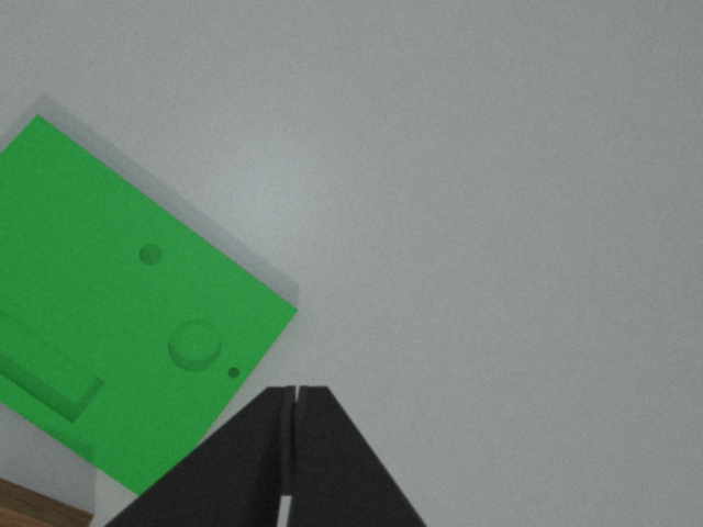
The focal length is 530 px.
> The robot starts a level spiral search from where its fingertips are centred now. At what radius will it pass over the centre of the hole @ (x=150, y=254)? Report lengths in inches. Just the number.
4
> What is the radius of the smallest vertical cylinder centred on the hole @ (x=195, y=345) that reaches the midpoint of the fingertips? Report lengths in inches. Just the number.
2
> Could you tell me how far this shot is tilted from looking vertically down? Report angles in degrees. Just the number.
12
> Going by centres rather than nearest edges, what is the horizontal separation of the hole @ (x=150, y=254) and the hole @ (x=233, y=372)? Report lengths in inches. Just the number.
4
